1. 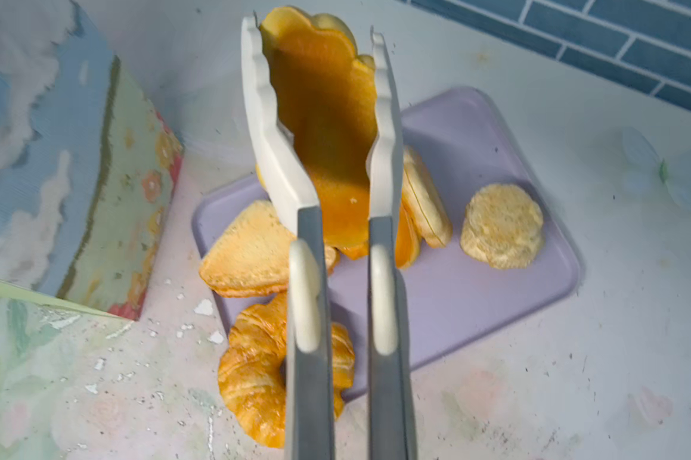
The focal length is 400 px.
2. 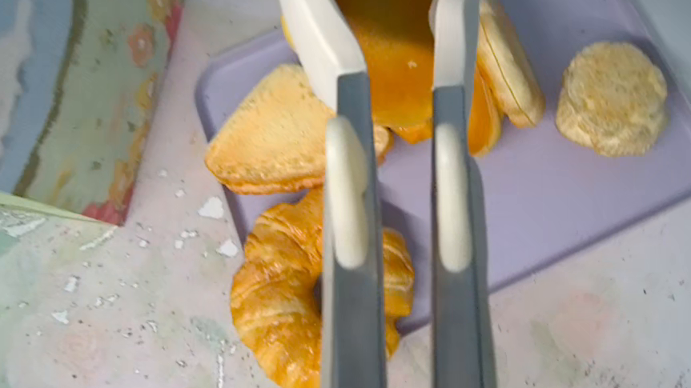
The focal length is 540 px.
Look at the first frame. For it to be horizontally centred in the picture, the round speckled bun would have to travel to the left.
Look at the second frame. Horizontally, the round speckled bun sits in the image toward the right.
